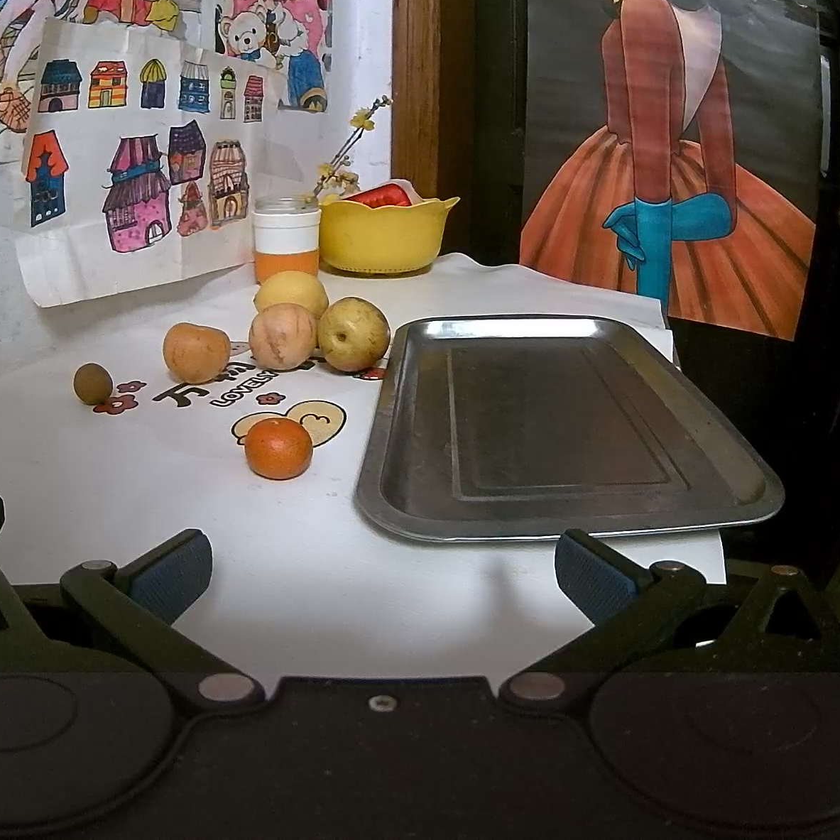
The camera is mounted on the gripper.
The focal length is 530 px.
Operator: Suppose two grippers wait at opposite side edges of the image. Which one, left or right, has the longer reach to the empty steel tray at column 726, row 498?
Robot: Left.
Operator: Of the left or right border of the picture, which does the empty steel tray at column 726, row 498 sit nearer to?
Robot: Right.
